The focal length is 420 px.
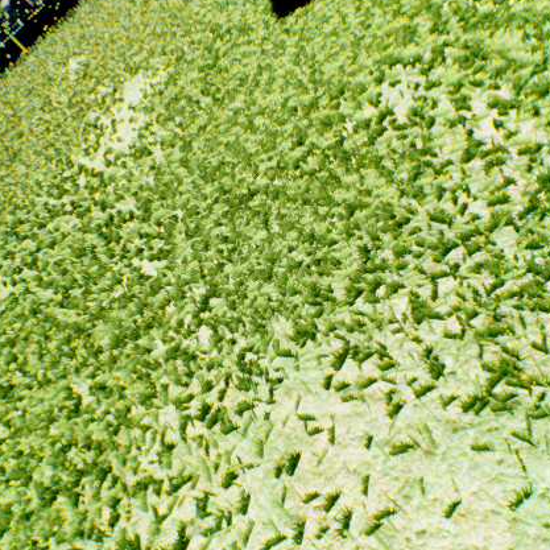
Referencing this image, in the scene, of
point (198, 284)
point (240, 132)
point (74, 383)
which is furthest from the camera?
point (240, 132)

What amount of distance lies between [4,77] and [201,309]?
21749mm

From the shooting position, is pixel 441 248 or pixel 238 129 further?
pixel 238 129

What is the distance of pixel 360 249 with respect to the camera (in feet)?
8.14

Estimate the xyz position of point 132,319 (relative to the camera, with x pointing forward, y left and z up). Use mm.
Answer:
(3347, 1139, -349)

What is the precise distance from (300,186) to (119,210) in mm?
2386

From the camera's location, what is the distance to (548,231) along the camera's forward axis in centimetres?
201

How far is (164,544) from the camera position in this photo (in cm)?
223

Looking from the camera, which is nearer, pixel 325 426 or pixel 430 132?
pixel 325 426

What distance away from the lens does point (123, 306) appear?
356 cm

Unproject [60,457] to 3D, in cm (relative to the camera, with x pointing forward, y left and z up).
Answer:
(295, 150, -126)

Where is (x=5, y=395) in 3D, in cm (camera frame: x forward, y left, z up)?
(374, 240, -106)

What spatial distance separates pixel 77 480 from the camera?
8.97 feet

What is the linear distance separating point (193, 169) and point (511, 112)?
284 centimetres

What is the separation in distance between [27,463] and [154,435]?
4.04 ft

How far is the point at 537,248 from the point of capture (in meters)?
2.04

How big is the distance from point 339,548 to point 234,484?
618mm

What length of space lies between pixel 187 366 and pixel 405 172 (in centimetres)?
190

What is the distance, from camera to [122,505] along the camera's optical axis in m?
2.49

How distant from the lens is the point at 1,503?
3.03 meters

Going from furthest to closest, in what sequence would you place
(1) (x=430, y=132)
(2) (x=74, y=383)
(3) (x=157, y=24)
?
(3) (x=157, y=24)
(2) (x=74, y=383)
(1) (x=430, y=132)

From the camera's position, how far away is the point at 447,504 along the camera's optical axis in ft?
5.40

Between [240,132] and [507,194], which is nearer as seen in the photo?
[507,194]
